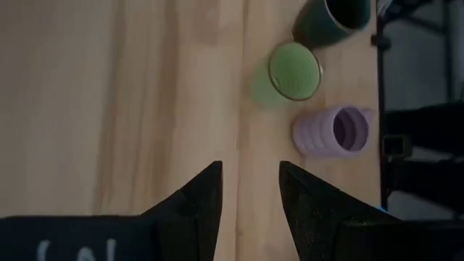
Query: How much should the hand move in the plane at right angles to the fingers to point right at the green mug @ (330, 19), in cm? Format: JSON Use signs: + is right and down.
Result: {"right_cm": 13.8, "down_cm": -9.7}
Query: Quick one: is the ribbed purple mug @ (330, 130) leftward of the tool tip? Format: JSON
Result: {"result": false}
Query: How far past the fingertips, in the pointing direction, is the green mug @ (330, 19), in cm? Format: JSON
Result: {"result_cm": 29.8}
Query: After a 43 cm push forward along its pointing axis, is the end effector still shy of the ribbed purple mug @ (330, 130)? Format: JSON
Result: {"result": false}
